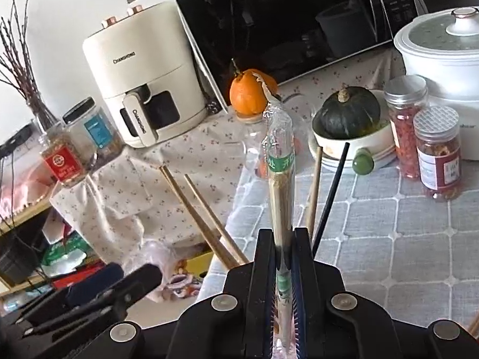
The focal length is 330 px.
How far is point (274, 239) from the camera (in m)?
0.109
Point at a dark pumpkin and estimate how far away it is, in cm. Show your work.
Location: (349, 114)
Endpoints: (317, 112), (380, 112)
Apparent span = 380 - 317 = 63 px
Physical span ≈ 10.3 cm
Depth = focal length · physical span / apparent span = 330 · 10.3 / 63 = 54.0 cm
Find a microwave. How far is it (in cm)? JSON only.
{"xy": [298, 6], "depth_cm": 57.4}
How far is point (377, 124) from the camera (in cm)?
50.0
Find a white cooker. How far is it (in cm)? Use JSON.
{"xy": [476, 56], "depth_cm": 32.8}
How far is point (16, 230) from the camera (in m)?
0.728
